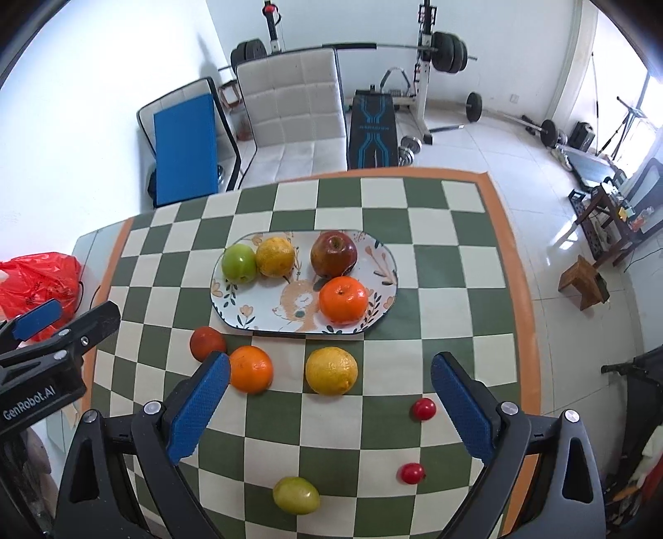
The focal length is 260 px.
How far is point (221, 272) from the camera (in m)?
0.38
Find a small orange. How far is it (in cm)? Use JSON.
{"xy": [252, 371], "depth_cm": 28.4}
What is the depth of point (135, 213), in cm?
84.9
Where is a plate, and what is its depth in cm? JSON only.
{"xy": [274, 306], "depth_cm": 35.8}
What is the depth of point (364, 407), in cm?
29.6
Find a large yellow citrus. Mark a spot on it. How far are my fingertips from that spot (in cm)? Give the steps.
Where the fingertips would meet: at (331, 351), depth ≈ 12.9 cm
Large yellow citrus: at (330, 367), depth ≈ 27.1 cm
Ahead = object depth - fingertip depth = 27.1 - 12.9 = 14.2 cm
Right of the fingertips ≈ 0.0 cm
Down from the fingertips ≈ 5.9 cm
Distance = sqrt(ahead^2 + right^2 + down^2) = sqrt(14.2^2 + 0.0^2 + 5.9^2) = 15.4 cm
